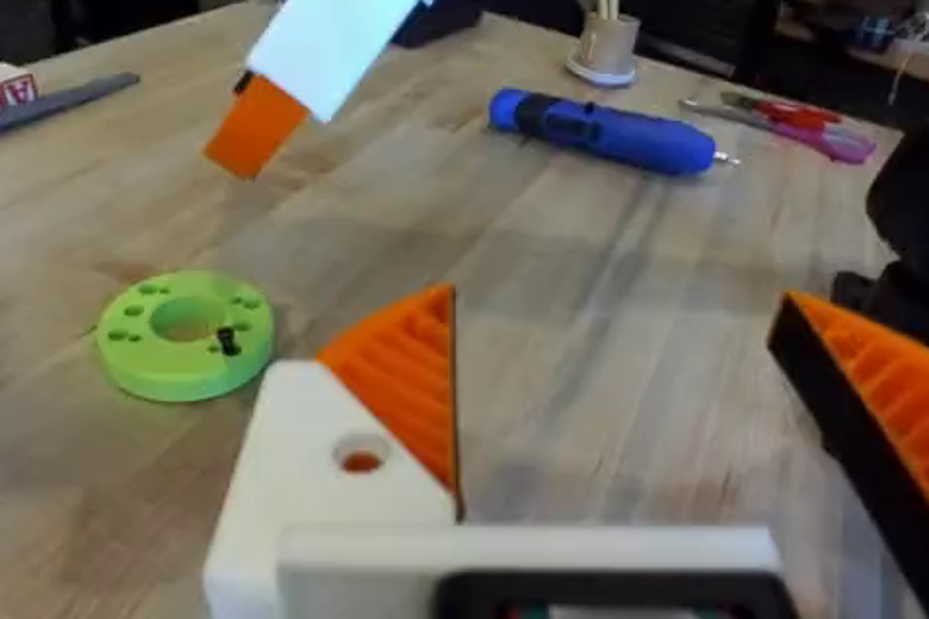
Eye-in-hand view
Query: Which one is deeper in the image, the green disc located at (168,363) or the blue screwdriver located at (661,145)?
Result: The blue screwdriver
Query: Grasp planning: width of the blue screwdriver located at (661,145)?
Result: Roughly 0.04 metres
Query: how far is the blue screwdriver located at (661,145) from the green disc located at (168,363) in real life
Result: Roughly 0.45 metres
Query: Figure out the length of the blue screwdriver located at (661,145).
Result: Roughly 0.24 metres
